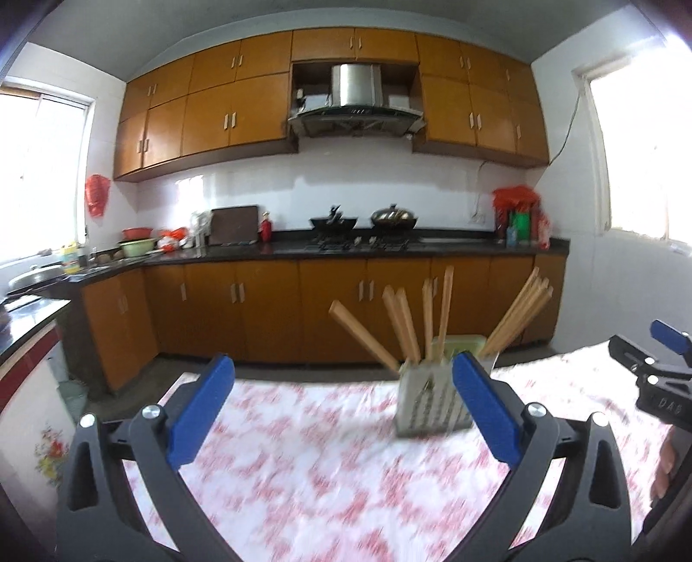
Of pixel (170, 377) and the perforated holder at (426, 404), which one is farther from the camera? pixel (170, 377)
